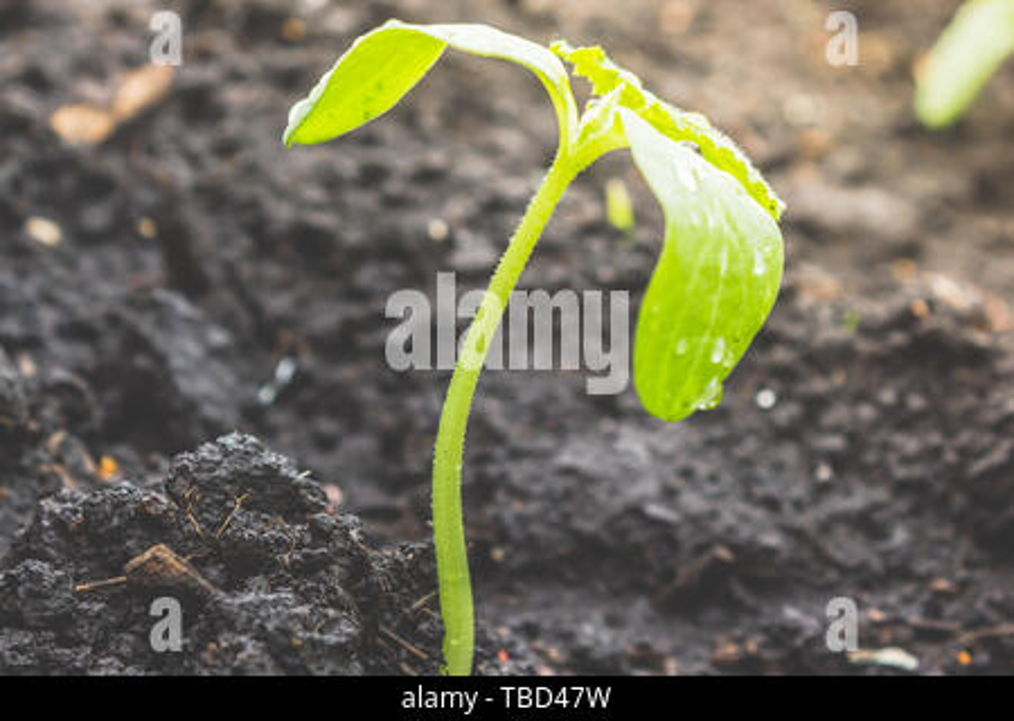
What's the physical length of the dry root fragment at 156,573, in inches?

0.6 in

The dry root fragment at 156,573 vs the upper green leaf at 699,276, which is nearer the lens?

The upper green leaf

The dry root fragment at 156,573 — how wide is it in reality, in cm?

0.5 cm

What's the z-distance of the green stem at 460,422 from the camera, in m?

0.169 m

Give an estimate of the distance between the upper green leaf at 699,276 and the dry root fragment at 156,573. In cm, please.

7.3 cm

